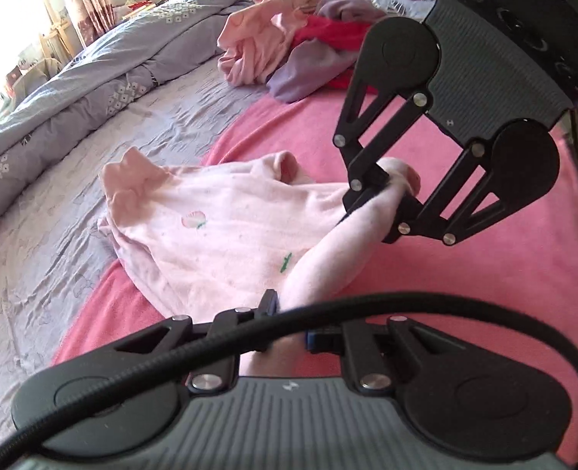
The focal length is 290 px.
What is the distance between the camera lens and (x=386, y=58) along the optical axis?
0.356 ft

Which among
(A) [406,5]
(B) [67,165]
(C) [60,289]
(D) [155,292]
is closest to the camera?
(D) [155,292]

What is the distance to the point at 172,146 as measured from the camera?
0.459 meters

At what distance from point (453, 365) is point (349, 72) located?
509mm

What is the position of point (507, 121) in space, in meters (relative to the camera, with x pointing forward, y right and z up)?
(0.091, 0.095, 0.049)

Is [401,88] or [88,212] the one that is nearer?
[401,88]

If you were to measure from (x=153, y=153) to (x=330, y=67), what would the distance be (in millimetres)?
346

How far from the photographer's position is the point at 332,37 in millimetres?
410

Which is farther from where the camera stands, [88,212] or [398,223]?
[88,212]

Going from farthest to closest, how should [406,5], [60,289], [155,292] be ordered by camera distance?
1. [406,5]
2. [60,289]
3. [155,292]

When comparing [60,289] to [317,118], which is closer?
[60,289]

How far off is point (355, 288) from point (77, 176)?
58.9 centimetres

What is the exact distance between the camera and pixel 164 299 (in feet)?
0.819

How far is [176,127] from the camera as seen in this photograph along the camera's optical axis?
1.635ft

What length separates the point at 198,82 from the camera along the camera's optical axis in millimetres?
646

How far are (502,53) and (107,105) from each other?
0.829 m

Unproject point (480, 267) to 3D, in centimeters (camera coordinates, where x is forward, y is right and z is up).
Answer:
(21.9, 17.5, -3.1)

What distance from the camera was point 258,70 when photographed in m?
0.514

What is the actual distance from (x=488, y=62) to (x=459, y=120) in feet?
0.106

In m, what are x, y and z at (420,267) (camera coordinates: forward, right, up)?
(0.236, 0.116, -0.029)

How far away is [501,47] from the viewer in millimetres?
73

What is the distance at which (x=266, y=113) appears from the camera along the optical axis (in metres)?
0.464
